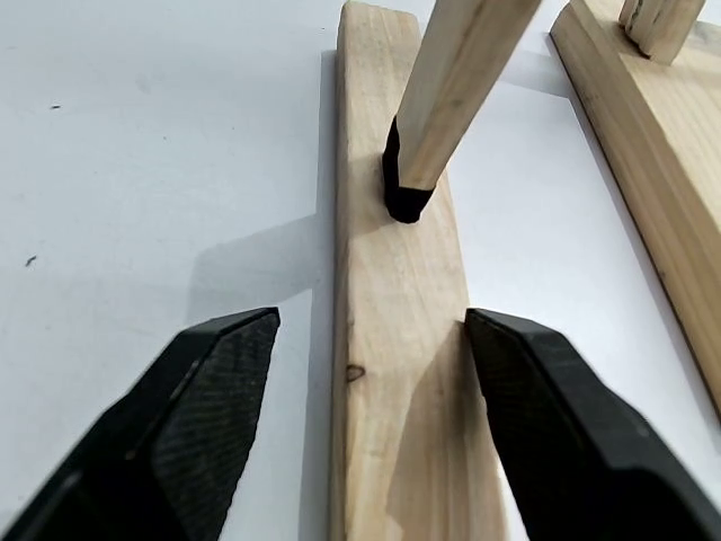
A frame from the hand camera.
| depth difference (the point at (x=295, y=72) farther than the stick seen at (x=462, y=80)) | 8.9 cm |
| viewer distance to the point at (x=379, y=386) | 8.0 cm |
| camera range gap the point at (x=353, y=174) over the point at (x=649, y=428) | 5.5 cm |
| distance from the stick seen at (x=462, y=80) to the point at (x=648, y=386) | 11.1 cm |
